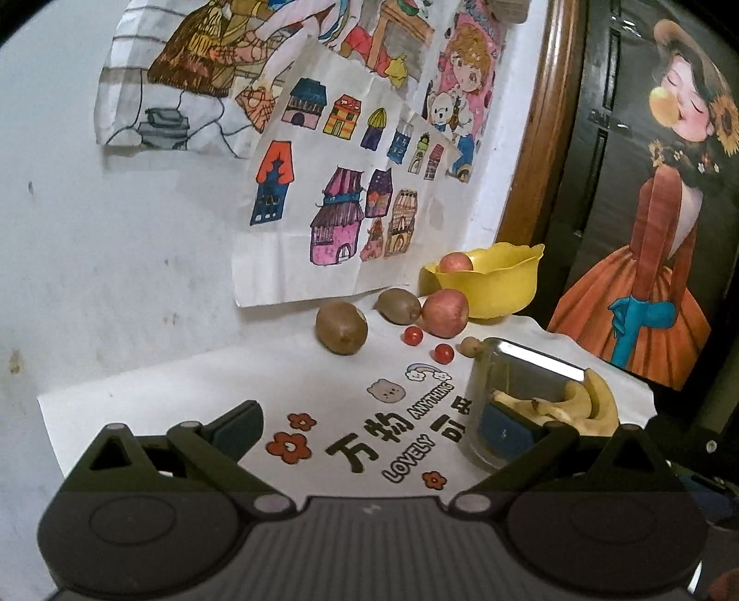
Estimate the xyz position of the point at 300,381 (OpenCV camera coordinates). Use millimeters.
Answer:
(-64, 55, 301)

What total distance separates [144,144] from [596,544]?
0.944 ft

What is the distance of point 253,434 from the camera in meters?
0.122

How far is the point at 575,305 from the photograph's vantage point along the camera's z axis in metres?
0.868

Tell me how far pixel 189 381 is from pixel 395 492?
0.602 feet

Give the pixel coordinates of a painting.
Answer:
(661, 231)

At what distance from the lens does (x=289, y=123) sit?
0.266 metres

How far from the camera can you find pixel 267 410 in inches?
9.95

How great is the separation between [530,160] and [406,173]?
37.8cm

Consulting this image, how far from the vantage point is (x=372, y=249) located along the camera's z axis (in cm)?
44.0

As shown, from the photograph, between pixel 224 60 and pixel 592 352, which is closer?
pixel 224 60

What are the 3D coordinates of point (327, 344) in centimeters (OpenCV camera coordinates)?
(-4.6, 2.5, 35.5)

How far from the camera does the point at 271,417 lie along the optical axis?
0.247 m

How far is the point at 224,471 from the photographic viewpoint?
2.69 inches

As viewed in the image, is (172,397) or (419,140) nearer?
(172,397)

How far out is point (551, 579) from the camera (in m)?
0.035

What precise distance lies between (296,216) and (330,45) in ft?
0.597

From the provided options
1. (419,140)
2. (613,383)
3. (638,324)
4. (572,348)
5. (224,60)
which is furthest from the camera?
(638,324)
